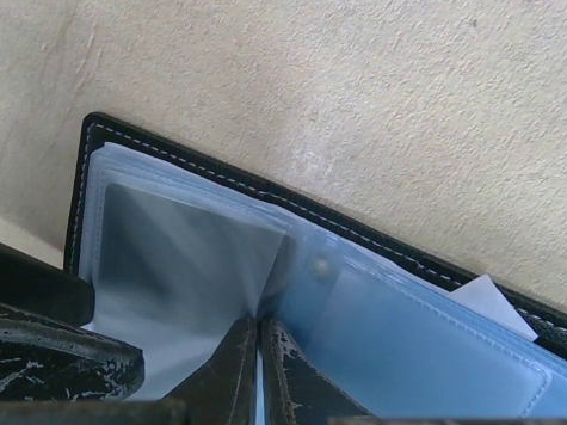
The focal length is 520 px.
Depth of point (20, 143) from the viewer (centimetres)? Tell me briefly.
The estimated depth of point (20, 143) from the camera is 16.6 centimetres.

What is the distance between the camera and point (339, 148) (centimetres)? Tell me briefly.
Point (339, 148) has a depth from the camera of 12.8 centimetres.

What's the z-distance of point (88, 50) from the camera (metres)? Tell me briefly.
The camera is separated from point (88, 50) by 0.146 metres.

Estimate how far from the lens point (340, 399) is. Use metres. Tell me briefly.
The distance between the lens and point (340, 399) is 0.080 metres.

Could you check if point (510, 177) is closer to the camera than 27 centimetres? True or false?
True.

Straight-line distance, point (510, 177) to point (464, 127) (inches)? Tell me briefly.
distance from point (510, 177) to point (464, 127) is roughly 0.6 inches

